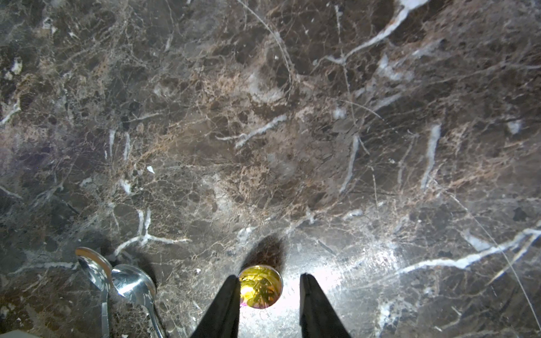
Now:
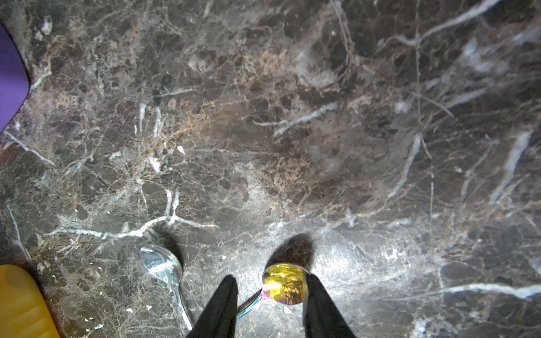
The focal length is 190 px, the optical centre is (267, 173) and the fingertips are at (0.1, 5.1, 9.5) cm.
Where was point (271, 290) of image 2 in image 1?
[244, 295]
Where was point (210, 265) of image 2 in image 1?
[185, 280]
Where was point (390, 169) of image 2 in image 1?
[337, 167]
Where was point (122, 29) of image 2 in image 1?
[90, 65]
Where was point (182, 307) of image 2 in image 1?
[159, 331]
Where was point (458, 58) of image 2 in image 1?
[376, 71]
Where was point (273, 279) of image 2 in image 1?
[246, 284]
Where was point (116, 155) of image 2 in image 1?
[86, 182]
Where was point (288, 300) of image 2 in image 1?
[262, 303]
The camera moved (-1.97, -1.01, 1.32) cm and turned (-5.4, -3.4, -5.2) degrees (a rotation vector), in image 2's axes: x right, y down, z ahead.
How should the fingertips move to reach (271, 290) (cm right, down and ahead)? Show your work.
In image 1: (244, 295)
Lens distortion: small
With the camera's turn undone = (244, 295) rotated by (5.4, 3.4, 5.2) degrees = (247, 269)
Shift in x = 247 − 271 = -24 px
Pixels from centre = 247 − 267 = -20 px
Depth = (focal length × move right − pixels from centre × move ahead) ÷ shift = (190 × (-1.97) − (-20) × 1.32) ÷ (-24) = (-374.3 − (-26.4)) ÷ (-24) = -347.9 ÷ (-24) = 14.5 cm
Right of the camera ≈ 0.3 cm
Down from the camera ≈ 8.4 cm
From the fingertips = (right, down, depth) − fingertips = (0.3, 8.4, 14.5) − (0.1, 5.1, 9.5) = (0.2, 3.3, 5.0) cm
Would the fingertips close on that exact spot? no
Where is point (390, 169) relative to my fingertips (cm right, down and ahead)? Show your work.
In image 1: (337, 167)
Lens distortion: small
With the camera's turn undone = (337, 167) rotated by (5.4, 3.4, 5.2) degrees = (352, 156)
Shift in x = 352 − 390 = -38 px
Pixels from centre = 352 − 267 = 85 px
Depth = (focal length × move right − pixels from centre × move ahead) ÷ shift = (190 × (-1.97) − 85 × 1.32) ÷ (-38) = (-374.3 − 112.2) ÷ (-38) = -486.5 ÷ (-38) = 12.8 cm
Right of the camera = (x − centre x) × depth ÷ focal length = (390 − 267) × 12.8 ÷ 190 = 8.3 cm
Down from the camera = (y − centre y) × depth ÷ focal length = (169 − 173) × 12.8 ÷ 190 = -0.3 cm
From the fingertips = (right, down, depth) − fingertips = (8.3, -0.3, 12.8) − (0.1, 5.1, 9.5) = (8.2, -5.4, 3.3) cm
Would the fingertips close on that exact spot? no
